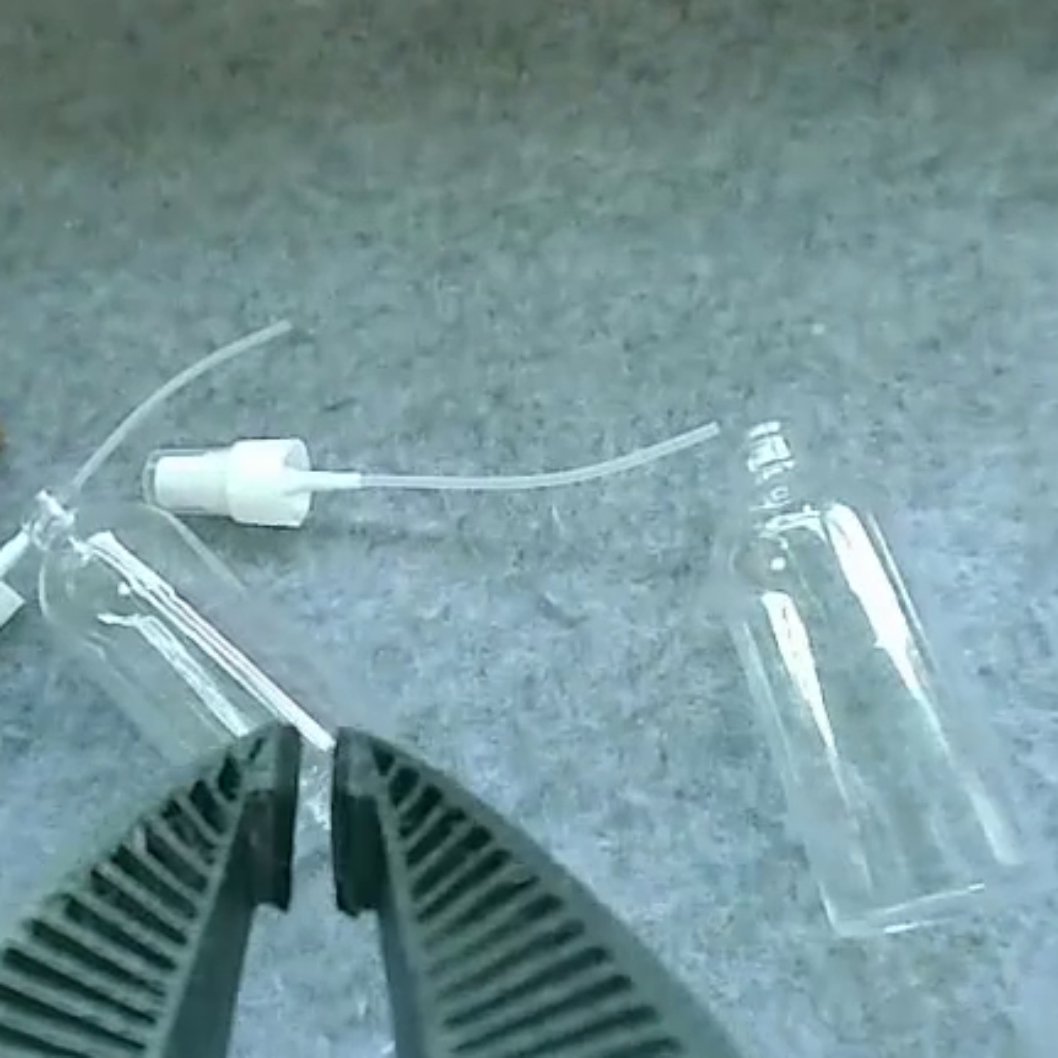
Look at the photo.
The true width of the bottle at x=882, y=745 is 0.042 m.
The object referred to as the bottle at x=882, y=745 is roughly 0.124 m long.
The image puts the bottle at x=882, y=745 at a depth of 0.244 m.
